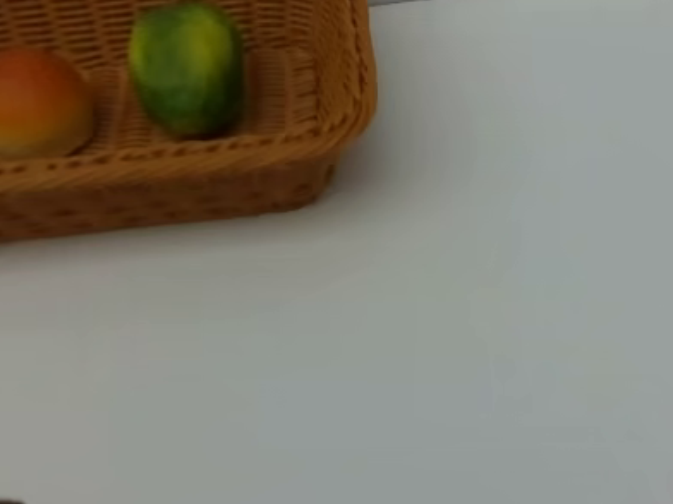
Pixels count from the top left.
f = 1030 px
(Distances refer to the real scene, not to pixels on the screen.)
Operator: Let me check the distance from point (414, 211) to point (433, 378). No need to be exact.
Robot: Best guess: 4 in.
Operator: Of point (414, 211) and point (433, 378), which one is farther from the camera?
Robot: point (414, 211)
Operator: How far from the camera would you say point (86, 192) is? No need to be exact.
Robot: Around 20 in.
